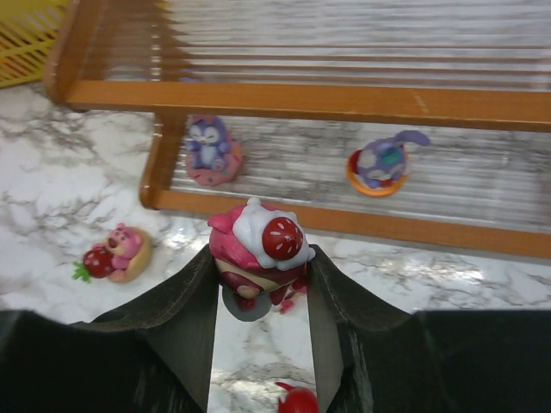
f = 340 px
the spot at pixel <325, 150> vs the spot at pixel <374, 89> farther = The spot at pixel <325, 150>.
pink toy position in the image = <257, 243>
the spot at pixel <274, 157> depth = 37.3 centimeters.
